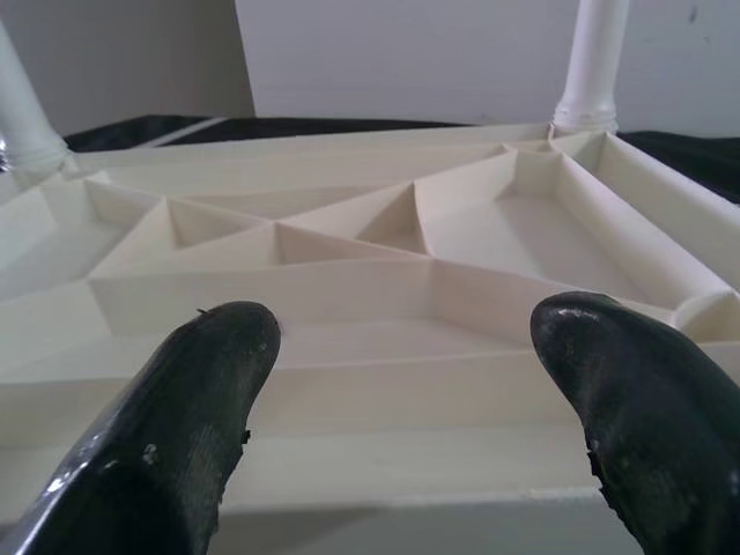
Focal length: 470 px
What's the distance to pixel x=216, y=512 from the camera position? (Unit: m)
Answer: 0.076 meters
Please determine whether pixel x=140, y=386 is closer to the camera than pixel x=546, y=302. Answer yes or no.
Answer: yes
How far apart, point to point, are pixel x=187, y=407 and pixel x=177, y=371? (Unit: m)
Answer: 0.006 meters
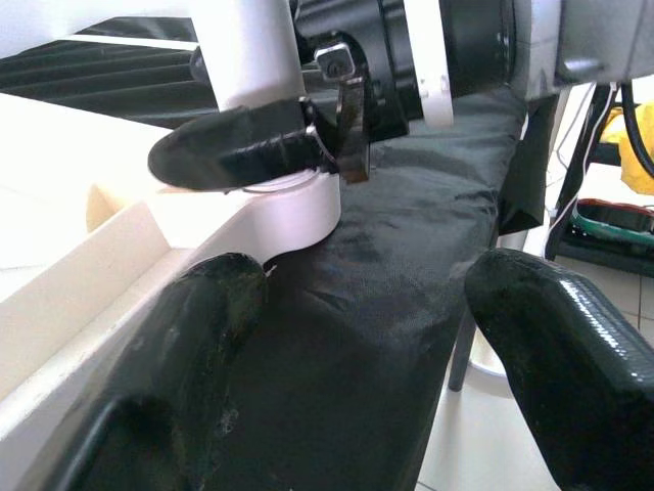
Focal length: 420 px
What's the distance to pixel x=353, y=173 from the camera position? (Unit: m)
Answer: 0.134 meters
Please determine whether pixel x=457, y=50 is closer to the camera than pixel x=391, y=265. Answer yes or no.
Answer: yes
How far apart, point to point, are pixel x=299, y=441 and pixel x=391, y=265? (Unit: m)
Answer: 0.101 meters
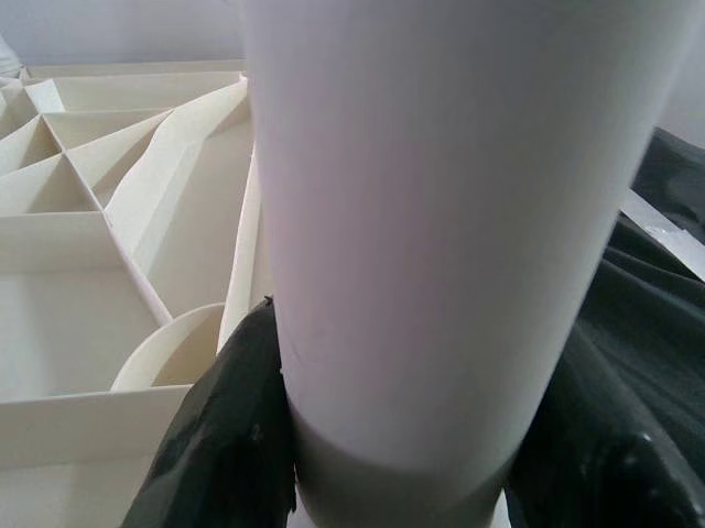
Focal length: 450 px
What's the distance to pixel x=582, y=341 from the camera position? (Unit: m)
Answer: 0.062 meters
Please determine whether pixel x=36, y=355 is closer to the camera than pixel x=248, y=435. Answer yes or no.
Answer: no
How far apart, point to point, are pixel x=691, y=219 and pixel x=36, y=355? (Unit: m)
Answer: 0.440 meters
